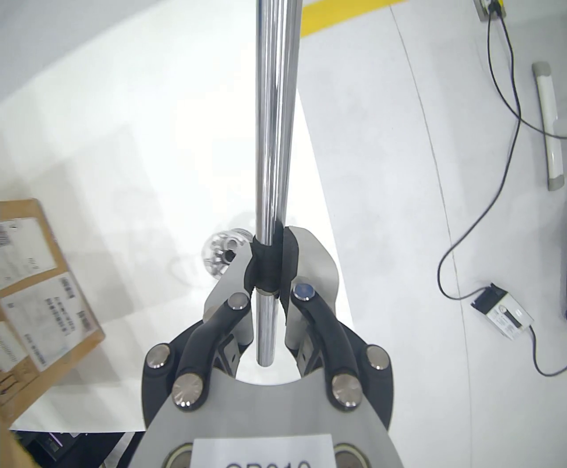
For the log: distance between point (308, 148) and point (95, 334)?
1. 4.26 metres 2. 1.95 metres 3. 0.41 metres 4. 0.89 metres
3
When you look at this picture and think about how far things are from the camera, which would you say is nearer, point (110, 273) or point (308, 148)?
1. point (308, 148) 2. point (110, 273)
1
What depth does the camera see point (214, 413) at?
1. 0.05 metres 2. 0.11 metres
1
Along the viewing direction, how far away is point (311, 262)?
1. 0.04 metres 2. 0.19 metres 3. 0.09 metres 4. 0.02 metres
3
What's the distance from my viewpoint to point (89, 161)?
1. 0.27 metres 2. 0.53 metres
1
From where the camera is, is point (152, 63) the more distant one compared to point (95, 334)?
1. Yes 2. No
2
Find the real distance, not the image one, between point (89, 161) and point (110, 273).
1. 0.10 metres 2. 0.24 metres 3. 0.15 metres
3
Let me check the distance from point (152, 63) to point (311, 262).
1. 0.30 metres 2. 0.64 metres 3. 0.44 metres
1
